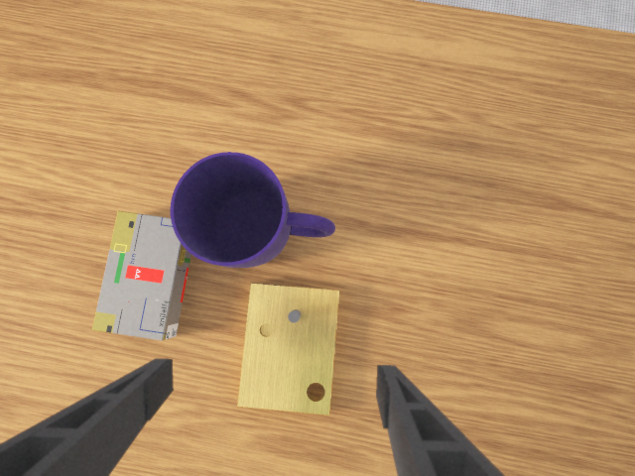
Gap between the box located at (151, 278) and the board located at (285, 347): 5.9 centimetres
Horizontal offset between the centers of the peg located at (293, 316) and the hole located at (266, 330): 2.7 centimetres
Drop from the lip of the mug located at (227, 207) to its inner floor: 8.1 centimetres
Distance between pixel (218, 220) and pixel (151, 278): 7.3 centimetres
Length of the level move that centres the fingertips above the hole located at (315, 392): 5.5 centimetres
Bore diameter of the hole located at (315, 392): 1.5 centimetres
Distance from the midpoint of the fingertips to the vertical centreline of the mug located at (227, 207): 9.5 centimetres
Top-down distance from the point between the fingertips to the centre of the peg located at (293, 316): 1.0 centimetres
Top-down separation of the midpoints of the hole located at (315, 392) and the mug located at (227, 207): 14.8 centimetres
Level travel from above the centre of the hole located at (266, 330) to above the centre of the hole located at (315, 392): 6.4 centimetres
